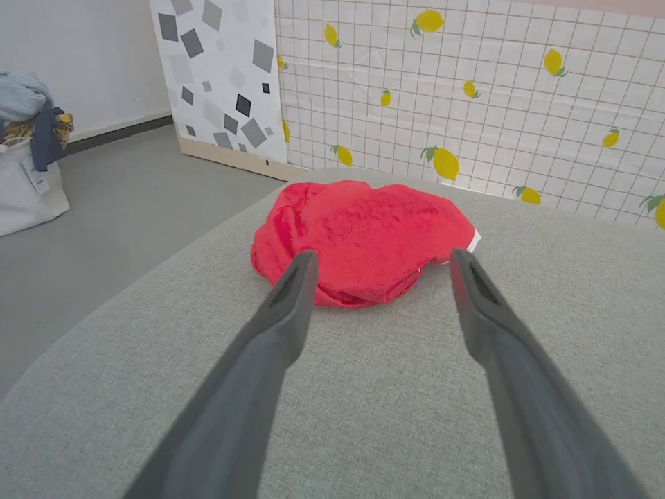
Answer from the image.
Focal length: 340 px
Looking through the camera, the spot at pixel (113, 170) is about 56in away.
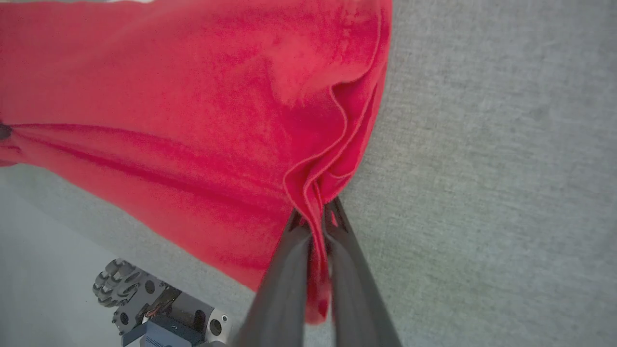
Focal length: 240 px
Looking through the camera, the spot at pixel (110, 14) is about 6in away.
